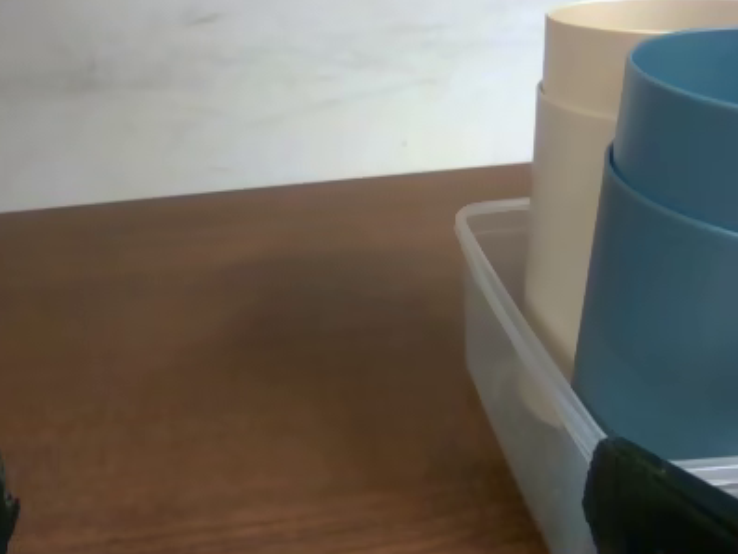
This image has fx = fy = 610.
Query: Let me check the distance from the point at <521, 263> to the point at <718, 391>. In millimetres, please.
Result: Roughly 171 millimetres.
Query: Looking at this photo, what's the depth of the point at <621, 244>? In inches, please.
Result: 7.5 inches.
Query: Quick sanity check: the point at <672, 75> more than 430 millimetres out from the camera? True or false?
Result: False.
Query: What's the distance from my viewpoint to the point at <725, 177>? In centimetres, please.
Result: 15.3 centimetres.
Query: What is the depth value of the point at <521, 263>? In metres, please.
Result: The point at <521, 263> sits about 0.348 metres away.
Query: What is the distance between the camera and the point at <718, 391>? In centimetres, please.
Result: That's 18.3 centimetres.
